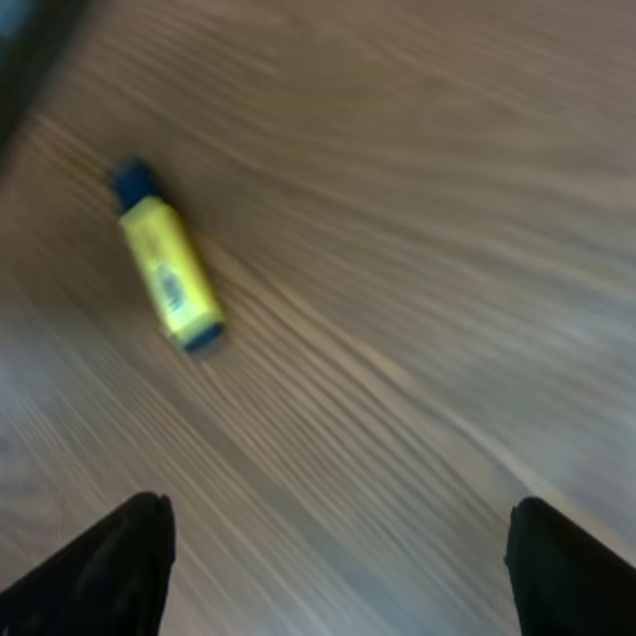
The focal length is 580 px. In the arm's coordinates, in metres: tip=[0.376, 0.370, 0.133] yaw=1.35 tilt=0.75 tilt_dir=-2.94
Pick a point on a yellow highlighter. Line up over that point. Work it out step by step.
Yellow highlighter: at (166, 262)
Spot straight below the gripper: (475, 485)
Gap right in the picture ≈ -0.143 m
Gap up in the picture ≈ 0.103 m
Picture right, in the arm's axes = (cos(yaw), sin(yaw)) = (cos(1.35), sin(1.35)) = (0.219, 0.976)
Picture up, in the arm's axes = (-sin(yaw), cos(yaw)) = (-0.976, 0.219)
Move = gap right × picture right + gap up × picture up = -0.143 × (0.219, 0.976) + 0.103 × (-0.976, 0.219) = (-0.132, -0.117) m
Goal = tip + move = (0.376, 0.370) + (-0.132, -0.117) = (0.244, 0.253) m
Length of the move = √((-0.132)² + (-0.117)²) = 0.176 m
Lined up to begin with (within 0.02 m)? 0.176 ≥ 0.02, so no
